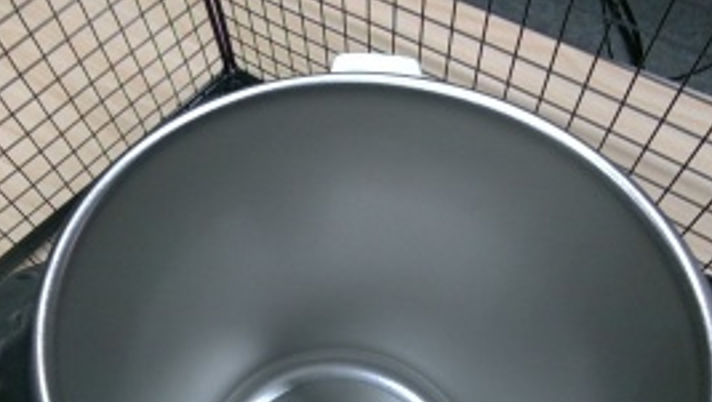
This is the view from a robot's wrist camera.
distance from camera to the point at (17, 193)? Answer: 294 mm
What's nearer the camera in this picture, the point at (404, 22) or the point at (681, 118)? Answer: the point at (681, 118)
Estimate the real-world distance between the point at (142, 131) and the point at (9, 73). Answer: 112 mm
